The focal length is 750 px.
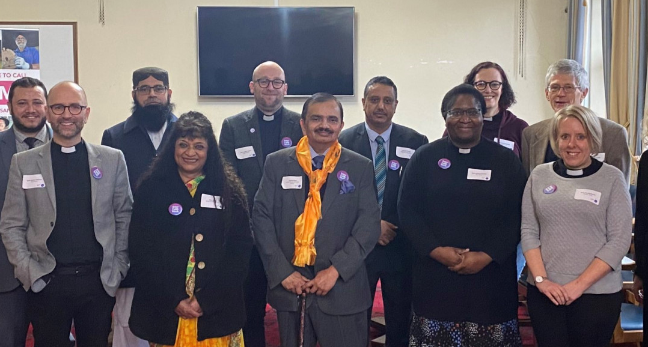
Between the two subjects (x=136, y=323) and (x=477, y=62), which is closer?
(x=136, y=323)

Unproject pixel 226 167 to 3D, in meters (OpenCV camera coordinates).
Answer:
(-0.40, -0.03, 3.12)

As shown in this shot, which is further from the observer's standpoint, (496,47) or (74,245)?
(496,47)

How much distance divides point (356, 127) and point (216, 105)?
4206 mm

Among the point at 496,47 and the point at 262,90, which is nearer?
the point at 262,90

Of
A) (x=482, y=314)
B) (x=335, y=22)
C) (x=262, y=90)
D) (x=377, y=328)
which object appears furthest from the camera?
(x=335, y=22)

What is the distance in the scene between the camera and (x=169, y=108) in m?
3.97

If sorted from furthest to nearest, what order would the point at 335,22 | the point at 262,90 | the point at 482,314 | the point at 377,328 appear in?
the point at 335,22 → the point at 377,328 → the point at 262,90 → the point at 482,314

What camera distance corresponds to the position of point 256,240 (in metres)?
3.15

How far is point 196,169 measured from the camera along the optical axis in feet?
9.93

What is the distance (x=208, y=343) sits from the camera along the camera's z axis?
9.90ft

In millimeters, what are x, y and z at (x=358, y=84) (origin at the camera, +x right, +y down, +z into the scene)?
(357, -917, 7670)

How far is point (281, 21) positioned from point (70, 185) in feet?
15.6

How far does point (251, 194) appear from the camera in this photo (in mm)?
3762

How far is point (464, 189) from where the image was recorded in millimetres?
3044

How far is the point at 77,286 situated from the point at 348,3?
5.19 metres

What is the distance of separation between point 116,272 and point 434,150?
1.42m

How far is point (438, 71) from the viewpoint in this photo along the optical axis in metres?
7.65

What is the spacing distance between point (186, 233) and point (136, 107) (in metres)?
1.18

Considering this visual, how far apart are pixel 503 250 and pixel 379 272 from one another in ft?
2.56

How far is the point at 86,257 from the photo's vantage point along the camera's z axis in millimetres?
3066

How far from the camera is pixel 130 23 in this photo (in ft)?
25.0

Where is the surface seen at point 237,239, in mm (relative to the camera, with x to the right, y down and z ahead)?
(-349, 268, 3028)
